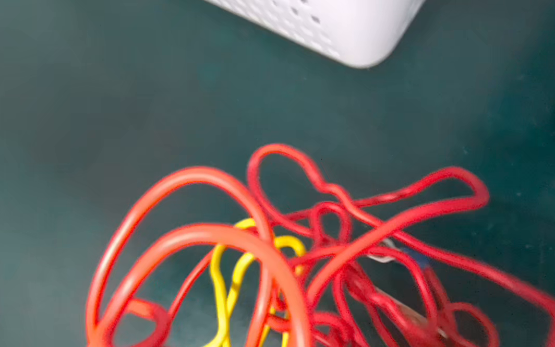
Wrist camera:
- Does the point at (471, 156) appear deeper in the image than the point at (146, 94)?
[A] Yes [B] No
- [B]
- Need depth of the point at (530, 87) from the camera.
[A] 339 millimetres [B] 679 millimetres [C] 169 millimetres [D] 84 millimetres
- [C]
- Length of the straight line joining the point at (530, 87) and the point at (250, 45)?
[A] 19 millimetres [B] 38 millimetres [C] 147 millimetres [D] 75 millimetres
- [C]
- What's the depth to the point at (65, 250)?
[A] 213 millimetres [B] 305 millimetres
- [A]
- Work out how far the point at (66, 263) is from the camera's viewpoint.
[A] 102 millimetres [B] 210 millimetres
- [B]
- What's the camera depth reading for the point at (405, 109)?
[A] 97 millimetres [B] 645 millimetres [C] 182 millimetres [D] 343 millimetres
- [C]
